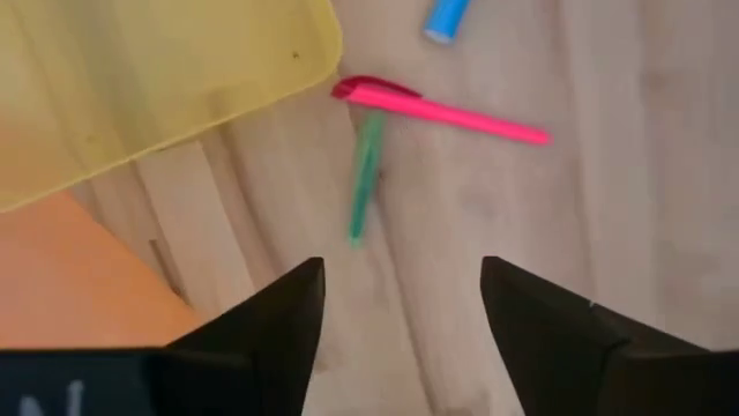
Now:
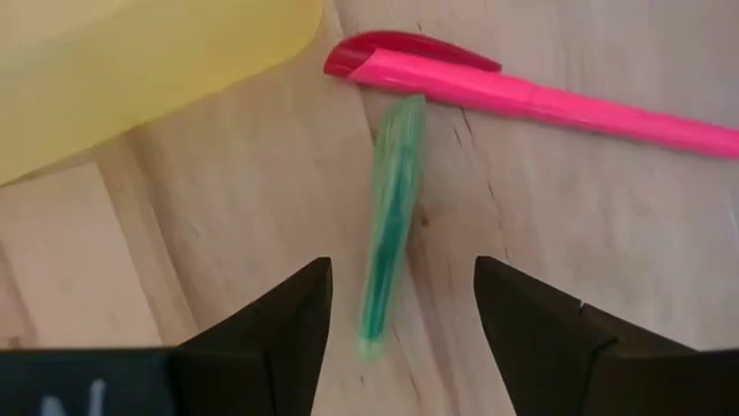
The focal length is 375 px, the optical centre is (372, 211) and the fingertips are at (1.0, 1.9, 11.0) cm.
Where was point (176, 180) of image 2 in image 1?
[245, 152]
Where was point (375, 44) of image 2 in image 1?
[358, 82]
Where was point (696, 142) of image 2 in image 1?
[524, 137]
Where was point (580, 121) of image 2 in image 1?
[465, 125]
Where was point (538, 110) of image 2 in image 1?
[442, 118]
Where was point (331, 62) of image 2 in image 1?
[335, 91]
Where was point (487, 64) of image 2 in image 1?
[415, 94]
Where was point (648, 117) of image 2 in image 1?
[500, 123]
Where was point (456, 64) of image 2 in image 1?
[399, 94]
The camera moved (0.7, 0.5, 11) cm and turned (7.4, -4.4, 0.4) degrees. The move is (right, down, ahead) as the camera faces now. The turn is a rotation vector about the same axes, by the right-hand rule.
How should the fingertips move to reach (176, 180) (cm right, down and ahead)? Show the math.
In image 1: (245, 152)
Lens distortion: small
Without the rotation = (245, 152) rotated by (-7.4, 4.4, -0.4) degrees = (277, 202)
Shift in x = 277 - 176 = 101 px
Pixels from centre = 277 - 372 = -95 px
Depth = (focal length · move right - pixels from centre · move ahead) / shift = (375 · 0.7 - (-95) · 11) / 101 = (262.5 - (-1045)) / 101 = 1307.5 / 101 = 12.9 cm
Right of the camera = (x - centre x) · depth / focal length = (176 - 372) · 12.9 / 375 = -6.7 cm
Down from the camera = (y - centre y) · depth / focal length = (180 - 211) · 12.9 / 375 = -1.1 cm
Offset = (right, down, depth) - fingertips = (-6.7, -1.1, 12.9) - (1.0, 1.9, 11.0) = (-7.7, -3.0, 1.9) cm
Is that point where the fingertips would close? no
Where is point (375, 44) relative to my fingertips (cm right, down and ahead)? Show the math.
In image 1: (358, 82)
Lens distortion: small
Without the rotation = (358, 82) rotated by (-7.4, 4.4, -0.4) degrees = (386, 134)
Shift in y = 134 - 44 = 90 px
Pixels from centre = 134 - 211 = -77 px
Depth = (focal length · move down - pixels from centre · move ahead) / shift = (375 · 0.5 - (-77) · 11) / 90 = (187.5 - (-847)) / 90 = 1034.5 / 90 = 11.5 cm
Right of the camera = (x - centre x) · depth / focal length = (375 - 372) · 11.5 / 375 = 0.1 cm
Down from the camera = (y - centre y) · depth / focal length = (44 - 211) · 11.5 / 375 = -5.1 cm
Offset = (right, down, depth) - fingertips = (0.1, -5.1, 11.5) - (1.0, 1.9, 11.0) = (-0.9, -7.0, 0.5) cm
Is that point where the fingertips would close? no
